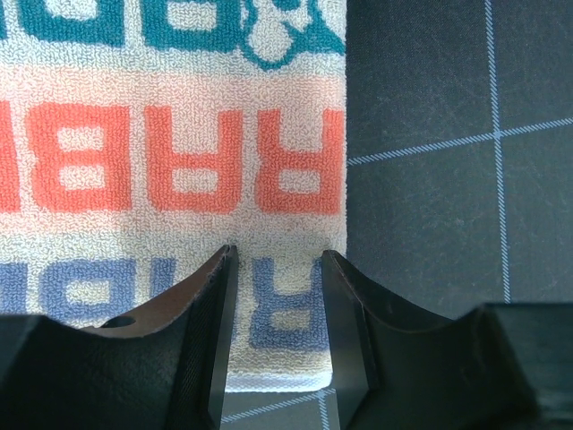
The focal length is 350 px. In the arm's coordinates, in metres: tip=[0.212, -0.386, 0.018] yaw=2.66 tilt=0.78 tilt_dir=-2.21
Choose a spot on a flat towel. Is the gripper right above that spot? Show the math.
Flat towel: pixel (178, 133)
Going straight down, the gripper lands at: (279, 260)
Error right in the image ≈ -0.040 m
Error up in the image ≈ 0.051 m
Image right, in the arm's axes = (cos(yaw), sin(yaw)) = (cos(2.66), sin(2.66)) = (-0.886, 0.463)
Image up, in the arm's axes = (-sin(yaw), cos(yaw)) = (-0.463, -0.886)
Move = error right × image right + error up × image up = -0.040 × (-0.886, 0.463) + 0.051 × (-0.463, -0.886) = (0.012, -0.064) m
Target = tip + move = (0.212, -0.386) + (0.012, -0.064) = (0.224, -0.450) m
Distance to move = √(0.012² + (-0.064)²) = 0.065 m
Lined up (within 0.02 m)? 0.065 ≥ 0.02, so no
